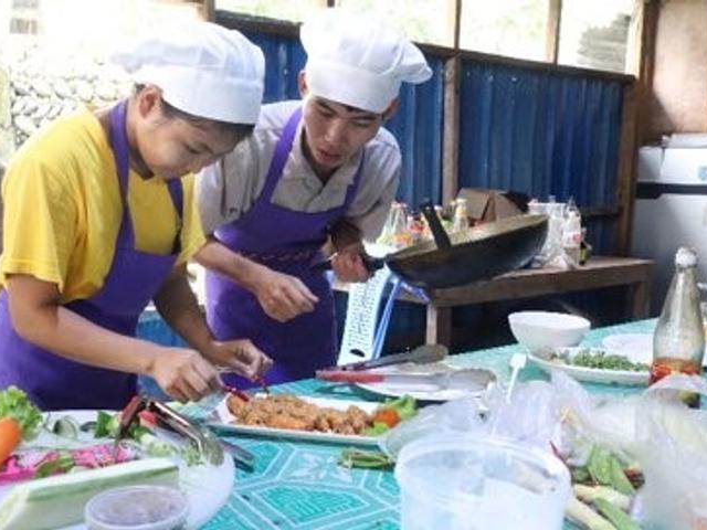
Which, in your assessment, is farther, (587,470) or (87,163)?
(87,163)

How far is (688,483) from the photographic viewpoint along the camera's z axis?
3.09 ft

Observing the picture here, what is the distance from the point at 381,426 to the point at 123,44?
0.89m

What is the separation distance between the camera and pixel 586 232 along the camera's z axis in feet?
19.7

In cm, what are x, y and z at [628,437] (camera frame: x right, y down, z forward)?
(46, 29, 123)

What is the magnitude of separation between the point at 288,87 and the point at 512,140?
1965 mm

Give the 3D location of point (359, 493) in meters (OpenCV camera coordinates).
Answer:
(0.01, 0.35, 1.12)

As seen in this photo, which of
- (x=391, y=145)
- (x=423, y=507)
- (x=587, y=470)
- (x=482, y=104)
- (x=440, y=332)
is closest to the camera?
(x=423, y=507)

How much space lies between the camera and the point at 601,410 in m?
1.34

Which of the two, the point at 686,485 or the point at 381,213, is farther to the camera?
the point at 381,213

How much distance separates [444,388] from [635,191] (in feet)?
17.3

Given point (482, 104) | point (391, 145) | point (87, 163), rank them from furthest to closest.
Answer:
point (482, 104) → point (391, 145) → point (87, 163)

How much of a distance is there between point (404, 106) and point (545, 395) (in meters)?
3.65

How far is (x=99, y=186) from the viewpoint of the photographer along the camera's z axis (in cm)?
141

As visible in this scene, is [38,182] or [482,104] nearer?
[38,182]

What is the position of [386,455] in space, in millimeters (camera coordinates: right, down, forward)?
(54, 316, 1216)

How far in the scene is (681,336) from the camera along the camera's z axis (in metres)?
1.58

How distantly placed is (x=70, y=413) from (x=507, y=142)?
14.8ft

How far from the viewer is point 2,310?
1533mm

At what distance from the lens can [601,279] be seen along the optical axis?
5.06 metres

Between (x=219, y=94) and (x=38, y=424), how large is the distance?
0.67 m

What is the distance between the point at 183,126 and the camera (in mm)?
1391

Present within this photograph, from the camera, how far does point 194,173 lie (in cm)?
162
